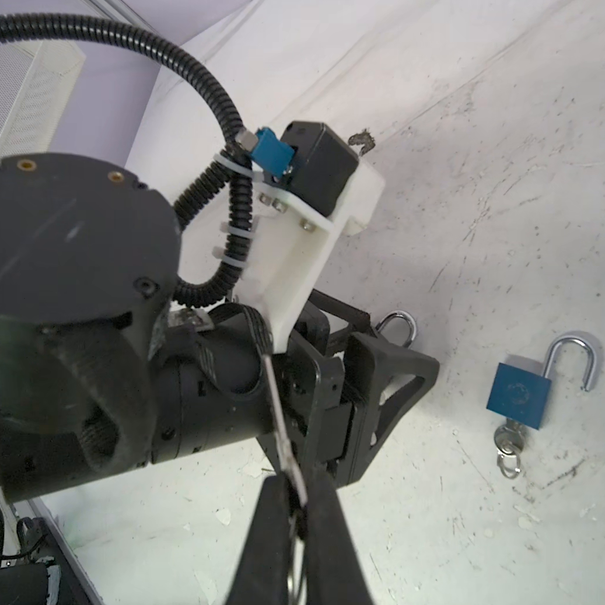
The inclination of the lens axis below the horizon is 47 degrees.
